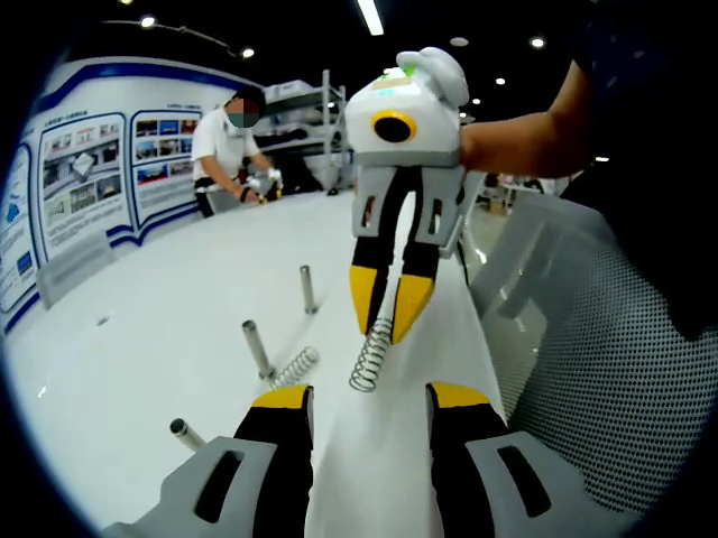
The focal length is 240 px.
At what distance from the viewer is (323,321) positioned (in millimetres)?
262

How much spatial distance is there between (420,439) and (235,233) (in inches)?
29.00

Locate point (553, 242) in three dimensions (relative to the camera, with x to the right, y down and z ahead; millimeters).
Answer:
(198, -34, 192)

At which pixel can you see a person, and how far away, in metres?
(230, 147), 1.066 metres

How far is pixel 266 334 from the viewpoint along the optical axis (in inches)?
9.37

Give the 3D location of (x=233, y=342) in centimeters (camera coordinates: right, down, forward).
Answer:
(-14.3, 7.3, 22.3)

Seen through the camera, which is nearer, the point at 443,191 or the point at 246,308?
the point at 443,191

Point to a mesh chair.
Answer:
[583, 371]

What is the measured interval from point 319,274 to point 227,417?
26.2 centimetres

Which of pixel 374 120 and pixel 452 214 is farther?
pixel 452 214

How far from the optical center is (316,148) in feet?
6.67

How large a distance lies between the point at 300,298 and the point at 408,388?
7.41 inches

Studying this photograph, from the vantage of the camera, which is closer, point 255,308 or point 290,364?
point 290,364

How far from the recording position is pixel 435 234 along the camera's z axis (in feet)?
0.48

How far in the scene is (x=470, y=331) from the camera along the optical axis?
0.24m

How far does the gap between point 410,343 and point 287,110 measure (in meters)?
3.00

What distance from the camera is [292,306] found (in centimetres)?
28.9

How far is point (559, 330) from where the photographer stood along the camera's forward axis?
6.10 inches

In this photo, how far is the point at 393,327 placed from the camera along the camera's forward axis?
5.94 inches
